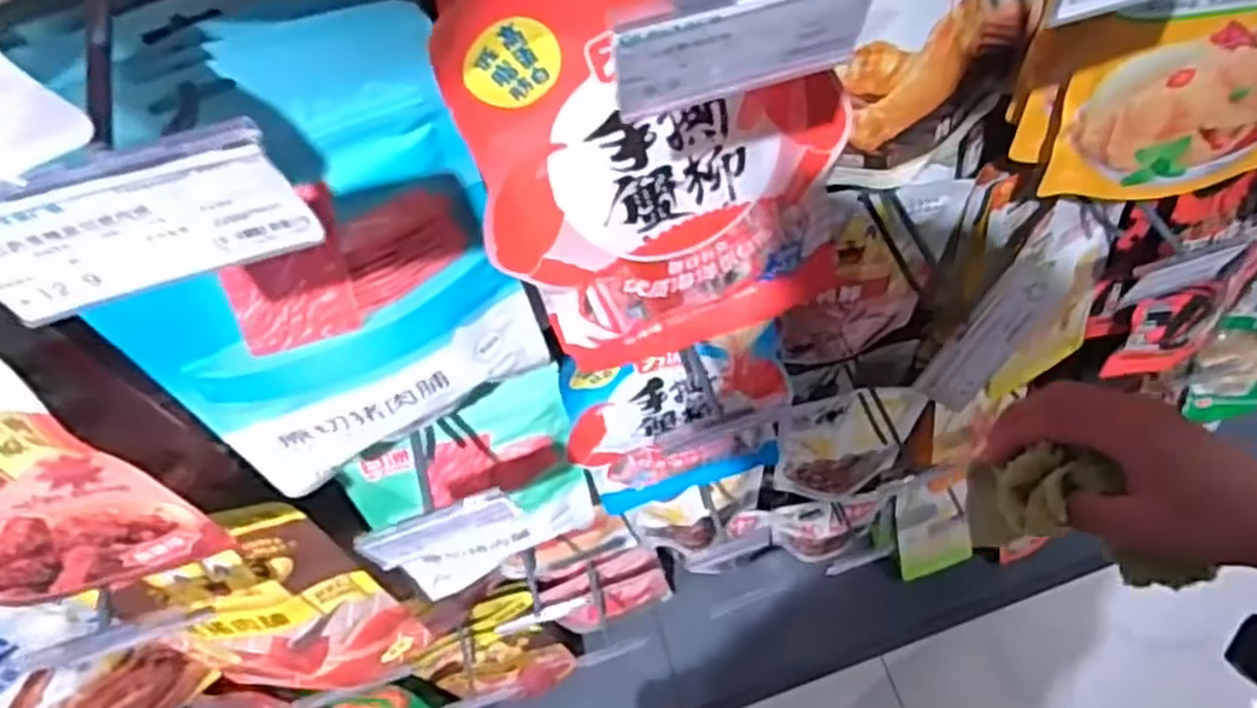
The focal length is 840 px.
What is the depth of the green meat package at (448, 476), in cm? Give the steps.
Opposite edges: (356, 549), (567, 438)
Physical size ≈ 18.7 cm
Size in pixels = sqrt((567 - 356)^2 + (549 - 438)^2) = 238 px
Depth = focal length * physical size / size in pixels = 840 * 18.7 / 238 = 66.0 cm
